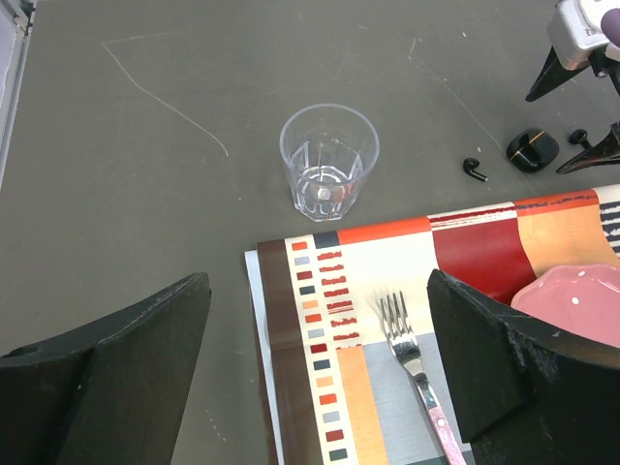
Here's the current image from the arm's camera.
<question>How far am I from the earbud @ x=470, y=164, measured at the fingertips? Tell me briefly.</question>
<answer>Roughly 32.2 cm.</answer>
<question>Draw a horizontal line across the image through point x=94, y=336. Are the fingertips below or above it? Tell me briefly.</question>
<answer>In the image, the fingertips are above point x=94, y=336.</answer>
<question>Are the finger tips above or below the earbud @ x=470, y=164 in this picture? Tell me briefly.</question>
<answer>In the picture, the finger tips are below the earbud @ x=470, y=164.</answer>
